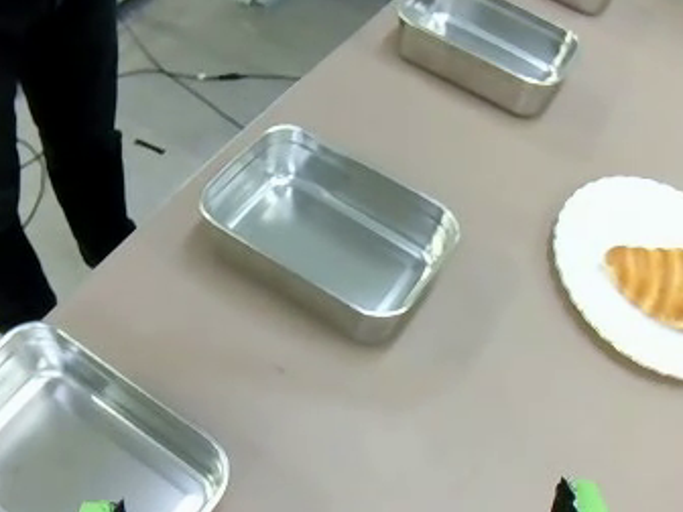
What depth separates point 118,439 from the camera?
1.564 feet

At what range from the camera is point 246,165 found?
1.955ft

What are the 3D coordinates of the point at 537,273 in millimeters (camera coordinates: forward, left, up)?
(632, -172, -13)

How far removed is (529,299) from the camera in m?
0.613

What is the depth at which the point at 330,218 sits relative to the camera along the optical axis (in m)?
0.629

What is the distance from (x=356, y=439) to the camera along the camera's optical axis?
514 mm

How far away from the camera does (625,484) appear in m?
0.520

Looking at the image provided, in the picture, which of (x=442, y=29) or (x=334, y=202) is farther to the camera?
(x=442, y=29)

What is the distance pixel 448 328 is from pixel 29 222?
1.385m

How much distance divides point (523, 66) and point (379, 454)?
0.492 meters

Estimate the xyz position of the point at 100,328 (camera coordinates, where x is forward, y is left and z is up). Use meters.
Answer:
(0.536, 0.182, -0.053)

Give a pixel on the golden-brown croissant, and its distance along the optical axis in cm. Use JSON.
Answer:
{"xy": [673, 285], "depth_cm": 59.7}

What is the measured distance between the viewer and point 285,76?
2094 millimetres

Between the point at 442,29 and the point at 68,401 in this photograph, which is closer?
the point at 68,401

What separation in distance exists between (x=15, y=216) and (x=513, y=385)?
91.3 centimetres

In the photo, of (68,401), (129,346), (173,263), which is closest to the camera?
(68,401)

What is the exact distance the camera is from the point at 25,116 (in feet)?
6.168

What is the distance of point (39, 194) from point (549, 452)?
60.47 inches
